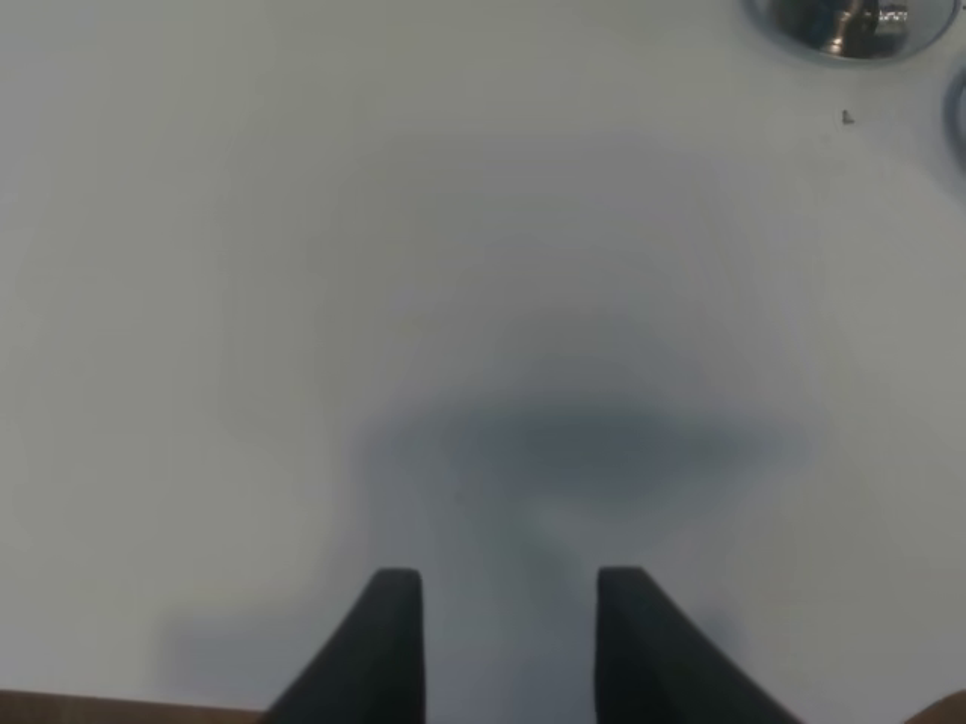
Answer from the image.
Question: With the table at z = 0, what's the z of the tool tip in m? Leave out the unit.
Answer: 0.208

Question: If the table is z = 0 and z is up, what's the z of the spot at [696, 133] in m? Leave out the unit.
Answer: 0.000

